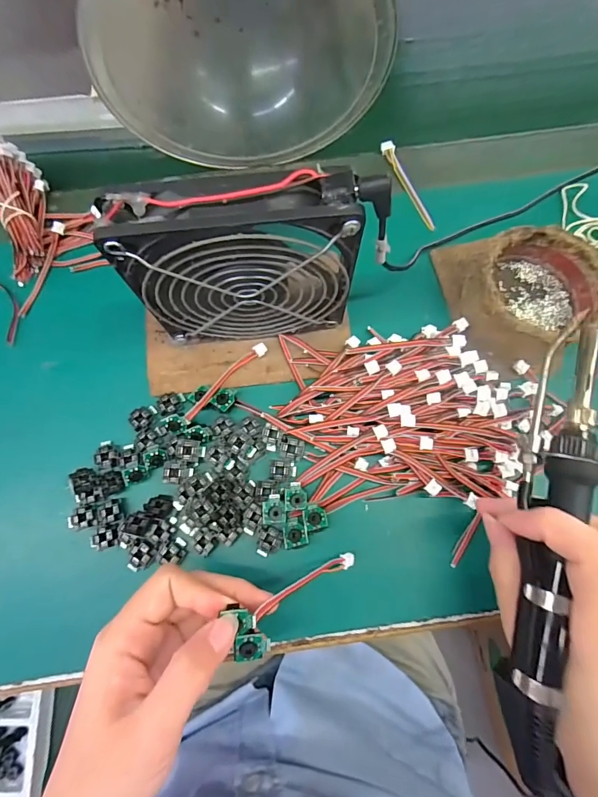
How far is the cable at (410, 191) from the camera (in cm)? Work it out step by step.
Edges: (384, 141), (428, 230)
Actual span ~ 7.9 cm
Apparent span = sqrt((428 - 384)**2 + (230 - 141)**2) = 99 px
Focal length ~ 400 px
Depth = focal length * actual span / apparent span = 400 * 7.9 / 99 = 31.9 cm
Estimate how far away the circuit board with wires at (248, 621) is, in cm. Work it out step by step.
Edges: (224, 615), (354, 554)
Actual span ~ 7.9 cm
Apparent span = sqrt((354 - 224)**2 + (615 - 554)**2) = 144 px
Depth = focal length * actual span / apparent span = 400 * 7.9 / 144 = 21.9 cm
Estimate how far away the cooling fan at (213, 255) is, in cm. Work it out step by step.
Edges: (93, 243), (364, 226)
Actual span ~ 15.4 cm
Apparent span = sqrt((364 - 93)**2 + (243 - 226)**2) = 272 px
Depth = focal length * actual span / apparent span = 400 * 15.4 / 272 = 22.6 cm
